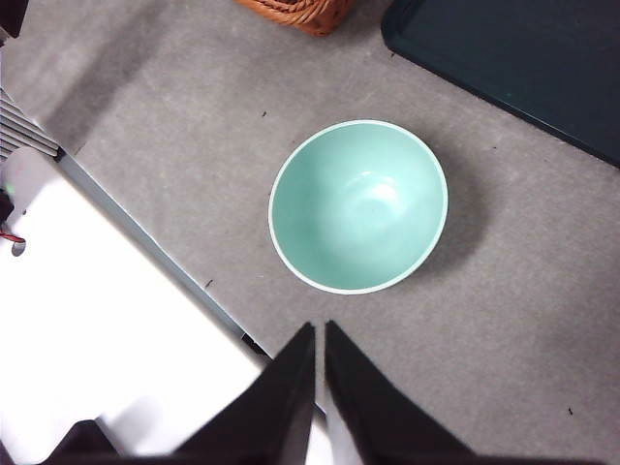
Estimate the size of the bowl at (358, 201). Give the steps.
True size: about 12.4 cm
Edge pixels: (268, 207), (447, 207)
Apparent size = 447 - 268 = 179 px
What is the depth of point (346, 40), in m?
0.386
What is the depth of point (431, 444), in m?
0.068
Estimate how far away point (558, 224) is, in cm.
29.4
